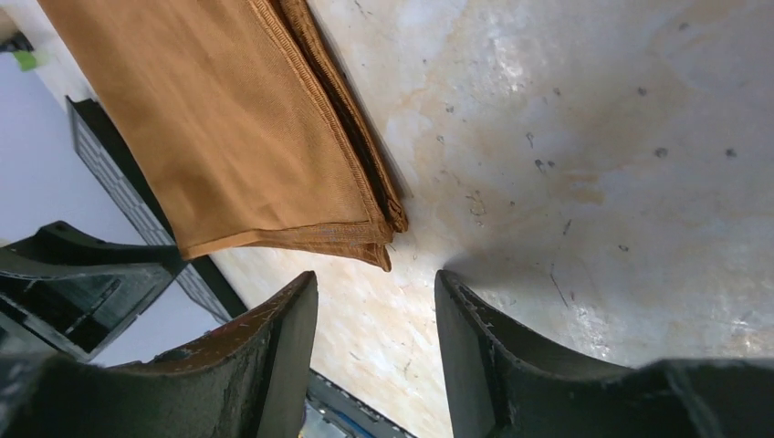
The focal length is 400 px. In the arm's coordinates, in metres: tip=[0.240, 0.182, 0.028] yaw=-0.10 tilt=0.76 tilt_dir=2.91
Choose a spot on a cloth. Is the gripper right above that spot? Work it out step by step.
Cloth: pixel (216, 79)
Where the gripper would land: (388, 266)
Offset right in the image: about -0.105 m
Offset up in the image: about 0.041 m
Image right, in the arm's axes = (cos(yaw), sin(yaw)) = (cos(-0.10), sin(-0.10)) = (0.995, -0.100)
Image up, in the arm's axes = (-sin(yaw), cos(yaw)) = (0.100, 0.995)
Move = offset right * image right + offset up * image up = -0.105 * (0.995, -0.100) + 0.041 * (0.100, 0.995) = (-0.100, 0.051) m
Goal = tip + move = (0.240, 0.182) + (-0.100, 0.051) = (0.140, 0.233) m
Length of the move = sqrt((-0.100)^2 + 0.051^2) = 0.112 m
Lined up (within 0.02 m)? 0.112 >= 0.02, so no
